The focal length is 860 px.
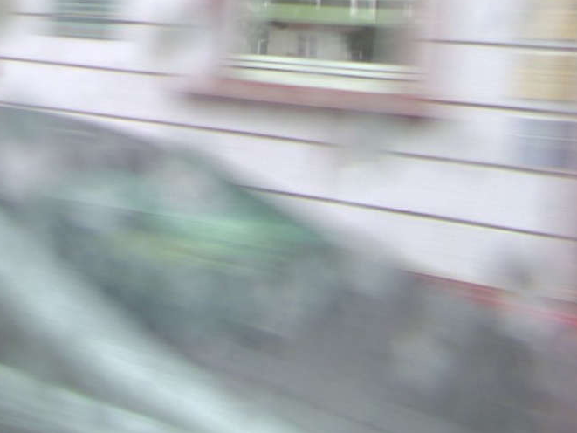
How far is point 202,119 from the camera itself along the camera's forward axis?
4.75 m

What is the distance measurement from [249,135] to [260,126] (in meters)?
0.08

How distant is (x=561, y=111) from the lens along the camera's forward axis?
4.17m

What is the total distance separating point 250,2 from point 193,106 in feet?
2.21

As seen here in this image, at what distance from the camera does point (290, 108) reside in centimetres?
457

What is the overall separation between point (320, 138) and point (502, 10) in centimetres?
104

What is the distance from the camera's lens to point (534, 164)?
4.17m

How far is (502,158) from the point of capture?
4.27m

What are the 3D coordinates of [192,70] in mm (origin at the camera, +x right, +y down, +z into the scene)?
(-539, -787, 4770)

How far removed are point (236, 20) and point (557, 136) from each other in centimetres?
177

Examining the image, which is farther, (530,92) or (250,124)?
(250,124)

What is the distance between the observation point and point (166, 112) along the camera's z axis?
4.82 meters

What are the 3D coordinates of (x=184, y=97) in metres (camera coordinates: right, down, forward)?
(-0.58, -0.64, 4.77)

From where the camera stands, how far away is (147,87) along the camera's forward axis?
4873mm

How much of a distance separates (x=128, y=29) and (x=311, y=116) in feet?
3.98

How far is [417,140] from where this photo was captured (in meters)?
4.39

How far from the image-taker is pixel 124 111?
4.93 metres

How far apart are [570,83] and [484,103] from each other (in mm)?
370

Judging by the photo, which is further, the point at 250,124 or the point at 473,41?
the point at 250,124

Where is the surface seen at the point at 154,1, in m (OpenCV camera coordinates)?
(-0.77, -1.19, 4.83)
